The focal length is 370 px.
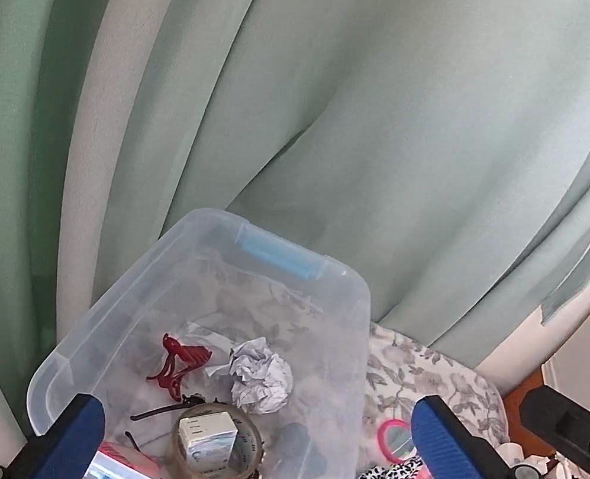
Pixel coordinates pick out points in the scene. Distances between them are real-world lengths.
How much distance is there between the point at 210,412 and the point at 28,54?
0.342m

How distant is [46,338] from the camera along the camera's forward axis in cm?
43.4

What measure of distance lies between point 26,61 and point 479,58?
0.439m

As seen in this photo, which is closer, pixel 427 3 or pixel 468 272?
pixel 427 3

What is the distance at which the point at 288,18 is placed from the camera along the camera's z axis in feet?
1.144

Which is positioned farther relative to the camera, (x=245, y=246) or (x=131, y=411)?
(x=245, y=246)

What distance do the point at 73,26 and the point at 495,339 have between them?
2.383 ft

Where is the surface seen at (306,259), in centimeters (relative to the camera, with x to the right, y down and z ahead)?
(1.3, 2.2, 40.0)

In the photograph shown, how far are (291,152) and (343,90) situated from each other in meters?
0.106

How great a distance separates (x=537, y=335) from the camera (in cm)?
55.3

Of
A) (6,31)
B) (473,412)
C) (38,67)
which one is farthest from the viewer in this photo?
(473,412)

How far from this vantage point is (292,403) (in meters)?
0.414

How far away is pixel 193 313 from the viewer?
47.2cm

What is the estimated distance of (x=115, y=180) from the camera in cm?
32.2

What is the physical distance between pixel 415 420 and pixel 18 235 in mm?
348

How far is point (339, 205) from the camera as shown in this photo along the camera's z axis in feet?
1.572

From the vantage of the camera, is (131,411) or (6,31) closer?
(6,31)

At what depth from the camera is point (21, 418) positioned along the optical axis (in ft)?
1.306

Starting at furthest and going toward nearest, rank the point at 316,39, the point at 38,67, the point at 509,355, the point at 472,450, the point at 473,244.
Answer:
1. the point at 509,355
2. the point at 473,244
3. the point at 316,39
4. the point at 38,67
5. the point at 472,450

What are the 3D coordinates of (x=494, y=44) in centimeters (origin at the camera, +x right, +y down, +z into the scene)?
(23.6, -23.6, 33.5)

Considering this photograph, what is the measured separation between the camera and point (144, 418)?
0.319m

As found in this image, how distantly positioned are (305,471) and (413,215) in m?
0.345

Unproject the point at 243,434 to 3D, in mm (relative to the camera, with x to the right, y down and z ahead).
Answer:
(-46, 183, 305)
